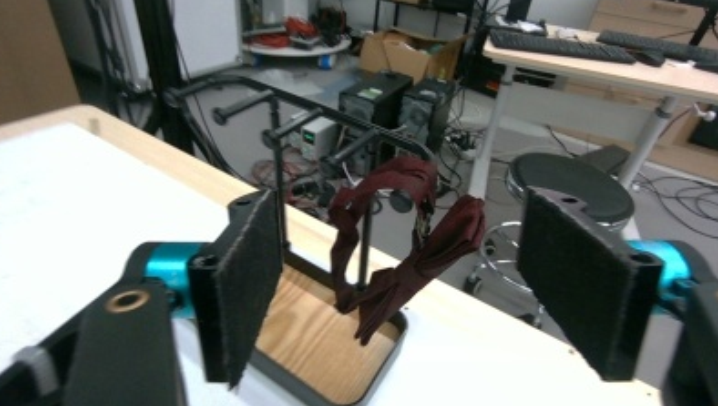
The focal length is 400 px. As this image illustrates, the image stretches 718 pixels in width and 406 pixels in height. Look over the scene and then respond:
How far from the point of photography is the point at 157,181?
0.506 meters

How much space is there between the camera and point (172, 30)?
127.0cm

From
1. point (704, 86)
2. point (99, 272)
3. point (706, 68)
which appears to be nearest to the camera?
point (99, 272)

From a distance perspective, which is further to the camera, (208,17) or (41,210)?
(208,17)

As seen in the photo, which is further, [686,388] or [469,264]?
[469,264]

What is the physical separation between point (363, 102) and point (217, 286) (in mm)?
1548

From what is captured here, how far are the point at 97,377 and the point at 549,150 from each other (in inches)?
92.99

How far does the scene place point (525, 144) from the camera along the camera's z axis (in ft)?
7.110

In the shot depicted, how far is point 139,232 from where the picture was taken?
0.428 m

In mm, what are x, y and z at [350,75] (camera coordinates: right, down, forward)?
(-57, -897, 2777)

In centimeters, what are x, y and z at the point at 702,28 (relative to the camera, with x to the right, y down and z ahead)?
(118.1, -60.2, 135.0)

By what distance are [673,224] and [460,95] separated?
1.362 m

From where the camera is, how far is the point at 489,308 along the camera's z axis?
39.9 centimetres

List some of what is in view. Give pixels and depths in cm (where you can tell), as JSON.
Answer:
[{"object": "dark red cloth", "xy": [401, 246]}, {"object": "black rack", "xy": [350, 122], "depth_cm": 26.2}]

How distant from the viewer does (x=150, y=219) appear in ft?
1.463

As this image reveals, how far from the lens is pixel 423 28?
3.036m

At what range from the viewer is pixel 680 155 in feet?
6.712

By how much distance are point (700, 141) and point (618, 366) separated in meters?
2.539
